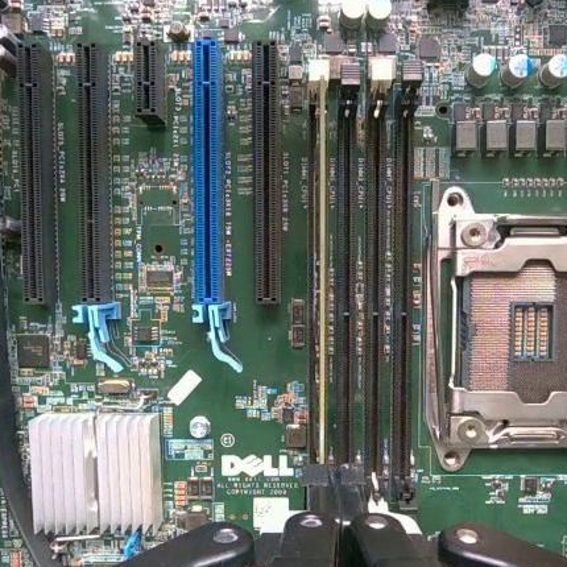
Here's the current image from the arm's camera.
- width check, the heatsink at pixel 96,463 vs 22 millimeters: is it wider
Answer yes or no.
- yes
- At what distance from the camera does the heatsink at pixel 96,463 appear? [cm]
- around 18.4 centimeters
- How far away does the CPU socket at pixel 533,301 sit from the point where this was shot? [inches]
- around 7.3 inches
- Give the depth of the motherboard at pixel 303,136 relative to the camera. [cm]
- around 18.6 centimeters
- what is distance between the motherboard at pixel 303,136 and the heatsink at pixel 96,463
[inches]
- around 5.4 inches
